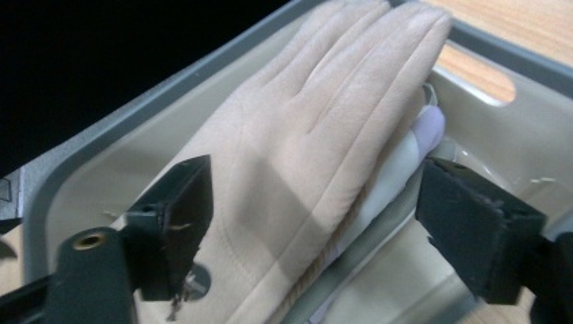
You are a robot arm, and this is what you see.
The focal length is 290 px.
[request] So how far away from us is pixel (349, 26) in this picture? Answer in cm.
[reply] 15.2 cm
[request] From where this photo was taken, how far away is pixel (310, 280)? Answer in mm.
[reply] 134 mm
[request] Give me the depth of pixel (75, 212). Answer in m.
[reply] 0.201 m
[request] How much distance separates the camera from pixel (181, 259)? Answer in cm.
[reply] 7.5 cm
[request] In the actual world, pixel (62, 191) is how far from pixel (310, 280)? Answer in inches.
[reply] 6.9 in
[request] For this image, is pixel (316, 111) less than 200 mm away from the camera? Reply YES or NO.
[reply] YES
